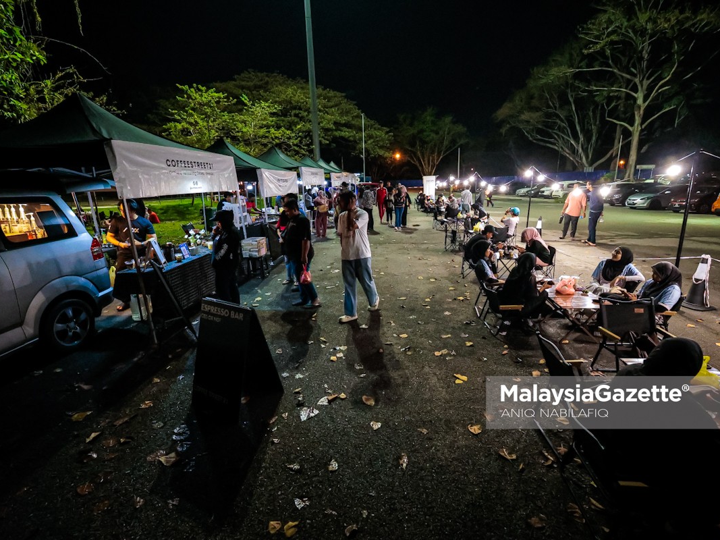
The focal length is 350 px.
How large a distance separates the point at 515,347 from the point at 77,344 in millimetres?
6301

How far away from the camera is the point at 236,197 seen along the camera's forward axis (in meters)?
10.4

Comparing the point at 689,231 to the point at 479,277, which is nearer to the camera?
the point at 479,277

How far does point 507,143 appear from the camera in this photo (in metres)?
59.1

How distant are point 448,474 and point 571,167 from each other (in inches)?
2639

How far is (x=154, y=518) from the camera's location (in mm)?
2597

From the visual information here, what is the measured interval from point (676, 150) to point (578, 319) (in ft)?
168

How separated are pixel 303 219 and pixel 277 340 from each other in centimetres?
215

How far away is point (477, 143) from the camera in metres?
65.2

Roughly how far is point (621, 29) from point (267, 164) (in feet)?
102

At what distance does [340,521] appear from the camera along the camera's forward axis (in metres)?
2.50

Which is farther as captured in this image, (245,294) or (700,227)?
(700,227)

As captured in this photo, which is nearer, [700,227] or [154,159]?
[154,159]

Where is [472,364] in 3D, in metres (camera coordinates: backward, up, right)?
(-4.46, -1.24, 1.47)

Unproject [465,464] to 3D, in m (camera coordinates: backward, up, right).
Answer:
(-2.93, -1.66, 0.91)

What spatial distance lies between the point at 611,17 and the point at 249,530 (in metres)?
37.0

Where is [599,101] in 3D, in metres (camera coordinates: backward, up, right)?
(-33.28, 16.70, 23.77)

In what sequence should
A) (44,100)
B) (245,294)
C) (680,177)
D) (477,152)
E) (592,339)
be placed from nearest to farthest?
(592,339)
(245,294)
(44,100)
(680,177)
(477,152)

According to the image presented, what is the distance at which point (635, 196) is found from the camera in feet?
74.7

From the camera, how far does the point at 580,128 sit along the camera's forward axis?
39.1 meters

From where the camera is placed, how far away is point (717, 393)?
2595 mm

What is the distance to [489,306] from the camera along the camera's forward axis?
218 inches

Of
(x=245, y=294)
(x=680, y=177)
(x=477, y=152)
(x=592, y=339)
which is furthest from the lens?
(x=477, y=152)
